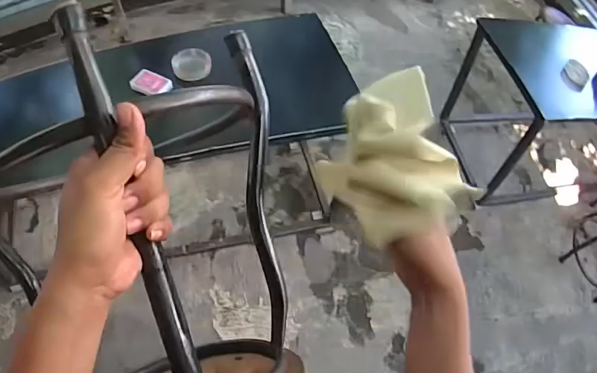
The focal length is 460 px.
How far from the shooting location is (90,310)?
11.54 inches

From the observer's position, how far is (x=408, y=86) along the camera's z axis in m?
0.440

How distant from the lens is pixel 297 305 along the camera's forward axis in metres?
1.568

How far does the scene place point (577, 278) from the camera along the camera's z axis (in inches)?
67.94

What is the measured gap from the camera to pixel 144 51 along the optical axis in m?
2.079

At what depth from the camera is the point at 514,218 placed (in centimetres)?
184.0

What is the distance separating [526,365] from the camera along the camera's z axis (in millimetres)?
1555

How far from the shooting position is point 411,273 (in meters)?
0.405

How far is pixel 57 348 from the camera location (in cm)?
28.0
